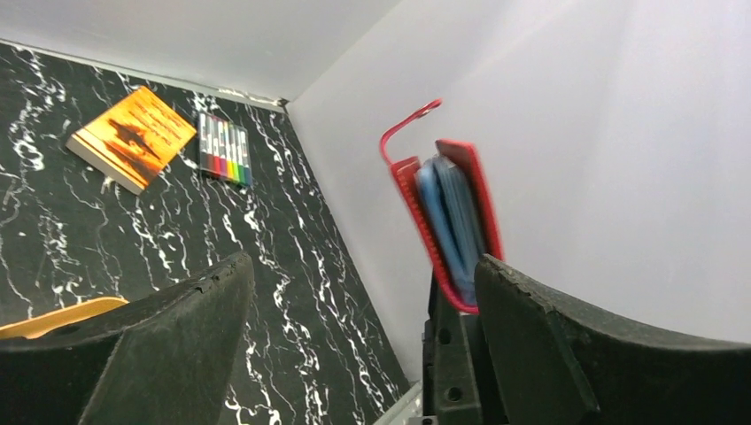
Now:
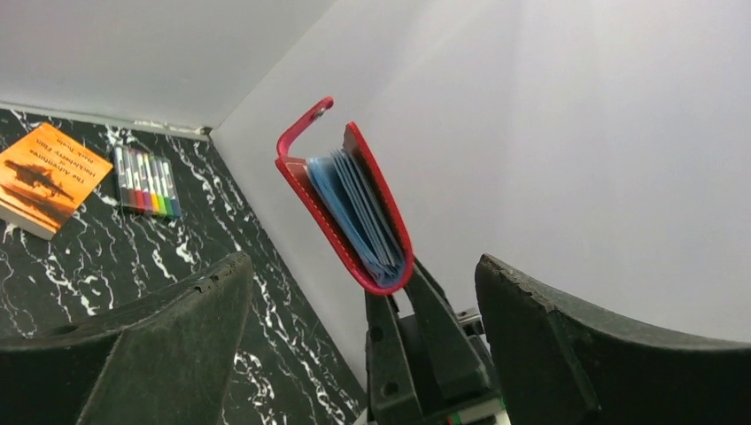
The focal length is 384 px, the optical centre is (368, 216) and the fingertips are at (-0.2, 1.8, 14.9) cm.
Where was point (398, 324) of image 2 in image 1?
[466, 330]
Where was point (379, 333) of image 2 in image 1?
[447, 336]
